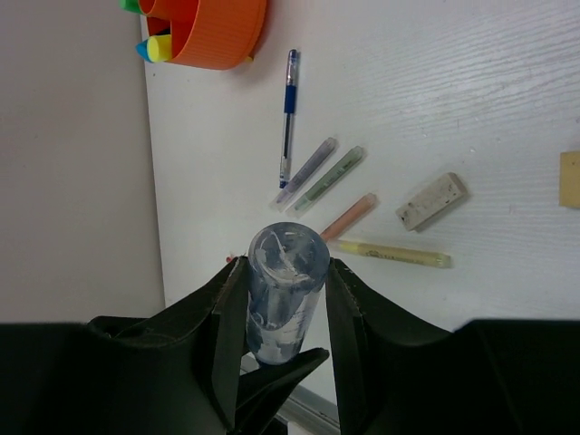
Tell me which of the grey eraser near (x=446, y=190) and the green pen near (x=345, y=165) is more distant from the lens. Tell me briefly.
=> The green pen sits farther back.
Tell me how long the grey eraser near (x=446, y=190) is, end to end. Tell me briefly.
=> About 5.4 centimetres.
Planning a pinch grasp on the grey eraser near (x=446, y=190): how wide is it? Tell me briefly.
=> It measures about 2.1 centimetres.
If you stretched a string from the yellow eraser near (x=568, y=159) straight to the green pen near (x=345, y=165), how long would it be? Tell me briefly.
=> About 17.0 centimetres, straight-line.
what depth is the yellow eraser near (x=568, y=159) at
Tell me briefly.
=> Close to 20.5 centimetres.
